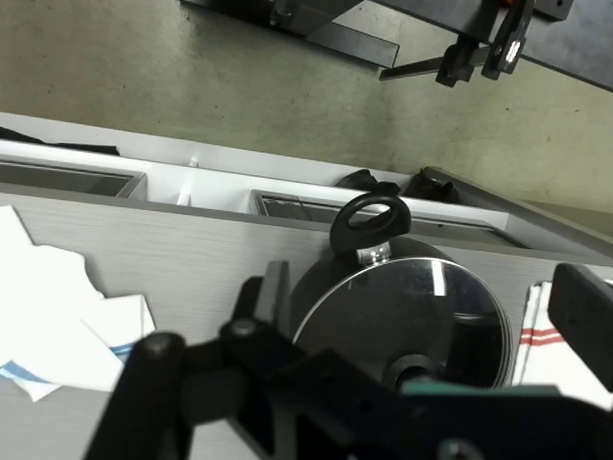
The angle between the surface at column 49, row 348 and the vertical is 55 deg.
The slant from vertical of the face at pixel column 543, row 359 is 86 deg.
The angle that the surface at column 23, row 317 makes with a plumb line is 52 deg.
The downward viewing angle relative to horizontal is 74 deg.
